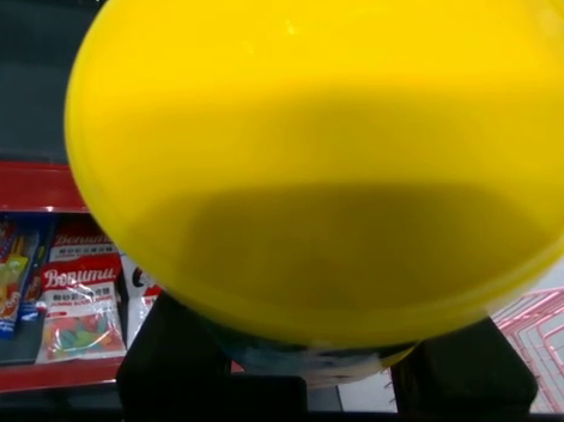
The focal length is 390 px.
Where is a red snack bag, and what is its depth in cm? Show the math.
Pixel: (82, 326)
Edge pixels: (75, 260), (81, 358)
Apparent size = √((81 − 75)² + (358 − 260)²) = 98 px
Real size ≈ 16.2 cm
Depth = focal length × real size / apparent size = 390 × 16.2 / 98 = 64.5 cm
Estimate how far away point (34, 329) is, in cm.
61.6
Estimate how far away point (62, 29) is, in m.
0.453
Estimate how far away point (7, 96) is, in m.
0.350
